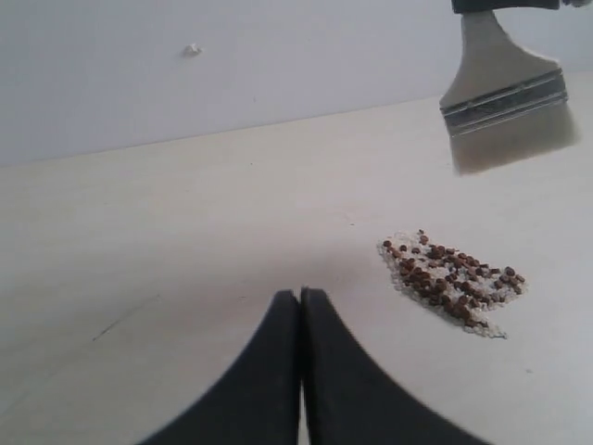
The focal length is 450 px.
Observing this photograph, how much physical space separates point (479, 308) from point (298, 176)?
0.945ft

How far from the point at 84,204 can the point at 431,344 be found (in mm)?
415

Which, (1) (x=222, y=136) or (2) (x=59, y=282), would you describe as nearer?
(2) (x=59, y=282)

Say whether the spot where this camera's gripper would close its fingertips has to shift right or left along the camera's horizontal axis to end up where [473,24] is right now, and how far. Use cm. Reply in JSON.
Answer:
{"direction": "right", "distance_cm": 9.3}

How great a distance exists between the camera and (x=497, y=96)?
0.825 feet

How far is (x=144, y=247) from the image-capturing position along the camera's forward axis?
0.464m

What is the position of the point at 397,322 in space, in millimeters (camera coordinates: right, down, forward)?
(82, 97, 368)

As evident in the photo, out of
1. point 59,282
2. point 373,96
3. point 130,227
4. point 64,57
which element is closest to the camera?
point 59,282

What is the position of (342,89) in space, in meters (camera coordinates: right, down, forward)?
(0.081, -0.192, 0.779)

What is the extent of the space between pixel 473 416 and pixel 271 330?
0.855 ft

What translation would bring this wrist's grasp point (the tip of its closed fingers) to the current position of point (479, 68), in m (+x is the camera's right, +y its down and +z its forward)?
(0.099, -0.105, 0.130)

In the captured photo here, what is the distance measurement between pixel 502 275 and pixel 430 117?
41.0 centimetres

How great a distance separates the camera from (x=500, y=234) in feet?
1.543

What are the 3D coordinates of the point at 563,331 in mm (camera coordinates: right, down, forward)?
(208, 100, 357)

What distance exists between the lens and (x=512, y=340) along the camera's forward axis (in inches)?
13.75

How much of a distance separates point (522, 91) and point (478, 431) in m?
0.207

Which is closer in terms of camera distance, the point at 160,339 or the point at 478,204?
the point at 160,339

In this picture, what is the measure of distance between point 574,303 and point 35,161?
67.0 cm

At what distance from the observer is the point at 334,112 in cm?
79.5

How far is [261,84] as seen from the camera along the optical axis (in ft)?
2.370

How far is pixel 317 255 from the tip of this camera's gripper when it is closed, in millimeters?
328

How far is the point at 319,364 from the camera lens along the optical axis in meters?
0.081

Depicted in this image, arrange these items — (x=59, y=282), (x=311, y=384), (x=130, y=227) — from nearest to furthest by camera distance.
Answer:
1. (x=311, y=384)
2. (x=59, y=282)
3. (x=130, y=227)

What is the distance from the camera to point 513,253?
44.2 centimetres

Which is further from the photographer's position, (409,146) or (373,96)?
(373,96)

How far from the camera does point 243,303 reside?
1.280 ft

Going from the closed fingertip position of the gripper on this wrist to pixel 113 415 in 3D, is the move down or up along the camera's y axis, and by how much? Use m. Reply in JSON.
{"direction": "down", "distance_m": 0.109}
